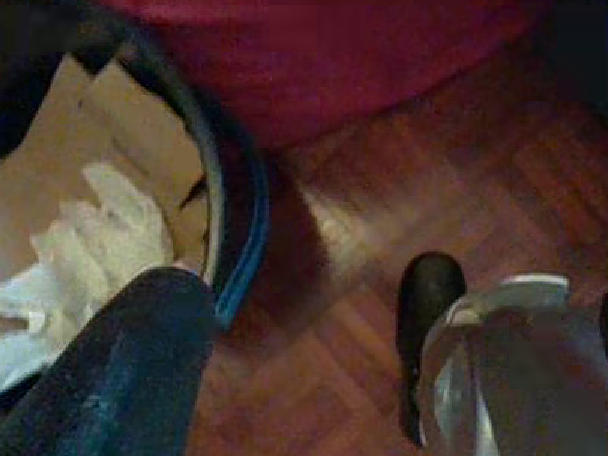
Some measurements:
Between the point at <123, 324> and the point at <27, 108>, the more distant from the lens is the point at <27, 108>.
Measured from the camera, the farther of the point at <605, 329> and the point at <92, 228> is the point at <92, 228>.
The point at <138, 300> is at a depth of eight centimetres.
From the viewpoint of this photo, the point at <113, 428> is six centimetres away.
